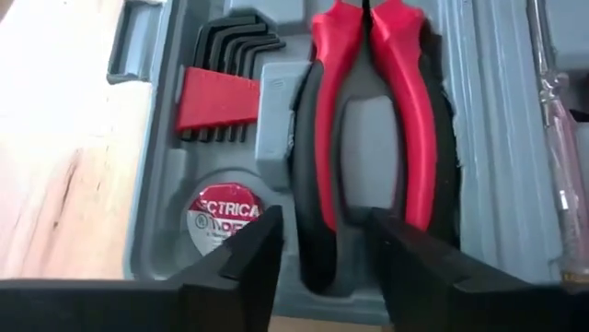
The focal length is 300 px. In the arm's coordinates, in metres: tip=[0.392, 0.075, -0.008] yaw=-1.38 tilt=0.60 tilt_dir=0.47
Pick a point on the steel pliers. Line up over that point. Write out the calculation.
Steel pliers: at (393, 21)
Where the gripper would land: (324, 220)
Gap right in the image ≈ 0.028 m
Gap up in the image ≈ 0.069 m
Image right, in the arm's axes = (cos(yaw), sin(yaw)) = (cos(-1.38), sin(-1.38)) = (0.190, -0.982)
Image up, in the arm's axes = (-sin(yaw), cos(yaw)) = (0.982, 0.190)
Move = gap right * image right + gap up * image up = 0.028 * (0.190, -0.982) + 0.069 * (0.982, 0.190) = (0.073, -0.014) m
Target = tip + move = (0.392, 0.075) + (0.073, -0.014) = (0.465, 0.061) m
Distance to move = sqrt(0.073^2 + (-0.014)^2) = 0.074 m
Lined up already (within 0.02 m)? 0.074 >= 0.02, so no
